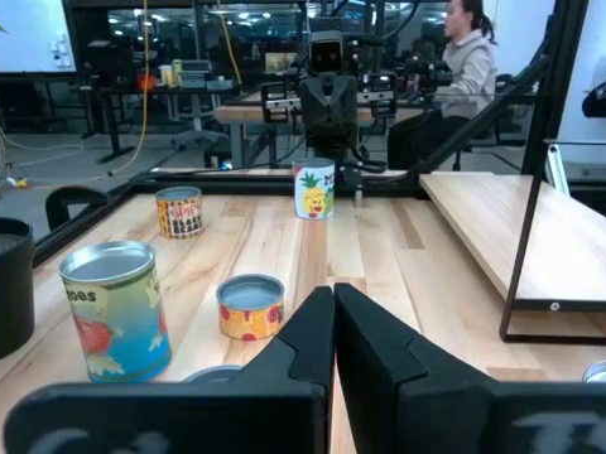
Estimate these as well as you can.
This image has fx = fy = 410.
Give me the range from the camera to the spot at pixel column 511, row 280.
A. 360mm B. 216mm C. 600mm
A
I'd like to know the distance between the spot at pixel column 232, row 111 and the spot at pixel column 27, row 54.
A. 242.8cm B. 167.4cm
A
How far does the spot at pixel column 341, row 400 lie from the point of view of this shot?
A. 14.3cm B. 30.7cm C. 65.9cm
B
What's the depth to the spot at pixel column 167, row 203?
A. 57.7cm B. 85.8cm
A
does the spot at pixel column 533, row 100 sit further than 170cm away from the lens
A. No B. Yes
A
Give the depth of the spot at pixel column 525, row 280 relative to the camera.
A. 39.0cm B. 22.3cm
A
